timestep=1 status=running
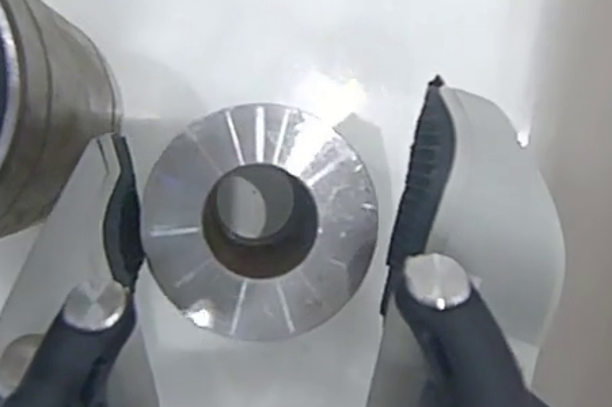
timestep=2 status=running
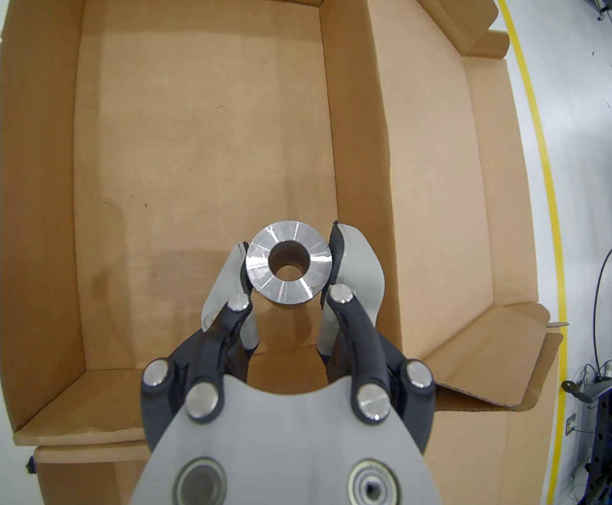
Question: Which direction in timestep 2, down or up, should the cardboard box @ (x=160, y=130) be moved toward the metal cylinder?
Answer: Down

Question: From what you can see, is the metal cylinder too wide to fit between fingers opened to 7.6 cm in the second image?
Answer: Nope

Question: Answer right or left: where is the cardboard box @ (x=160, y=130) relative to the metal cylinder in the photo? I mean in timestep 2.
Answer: Left

